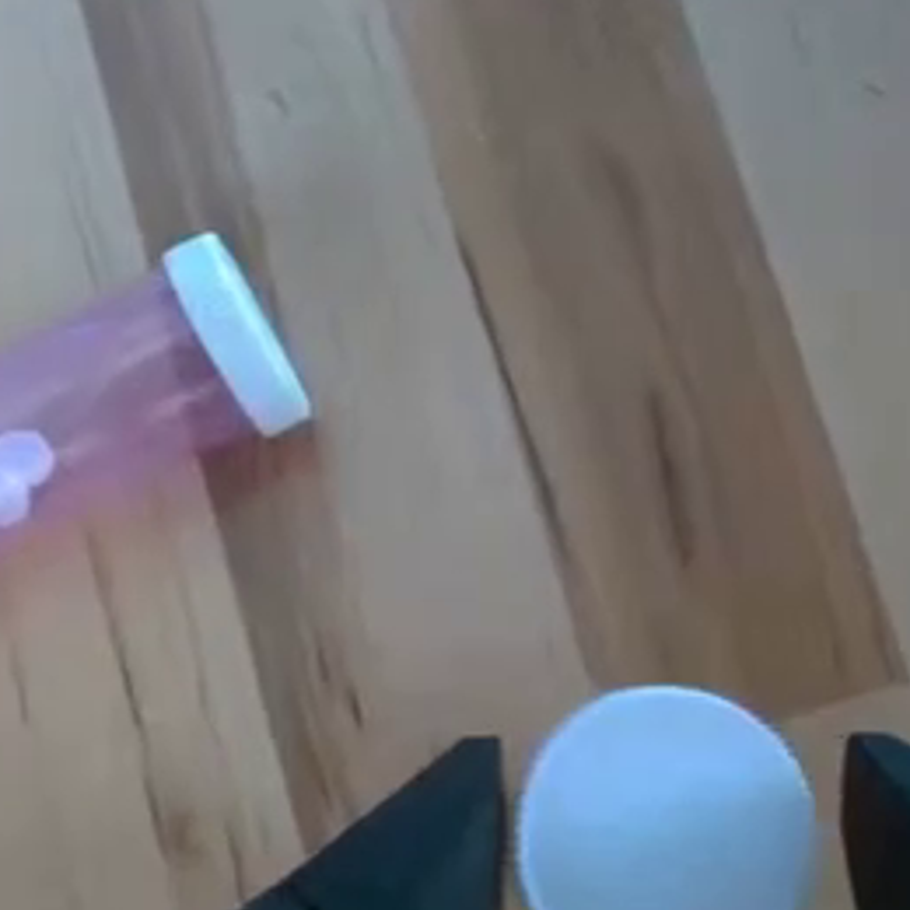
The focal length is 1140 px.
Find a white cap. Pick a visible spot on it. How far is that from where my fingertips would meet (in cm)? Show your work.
Where the fingertips would meet: pixel (695, 778), depth ~ 10.9 cm
White cap: pixel (670, 796), depth ~ 9.6 cm
Forward = object depth - fingertip depth = 9.6 - 10.9 = -1.3 cm
Right of the fingertips ~ -0.3 cm
Down from the fingertips ~ -0.1 cm
Straight-line distance = sqrt(forward**2 + right**2 + down**2) = sqrt((-1.3)**2 + (-0.3)**2 + (-0.1)**2) = 1.3 cm
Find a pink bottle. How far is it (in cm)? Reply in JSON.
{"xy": [155, 376], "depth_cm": 16.0}
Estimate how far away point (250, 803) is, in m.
0.155
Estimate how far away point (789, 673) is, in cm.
16.2
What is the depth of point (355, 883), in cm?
7.3
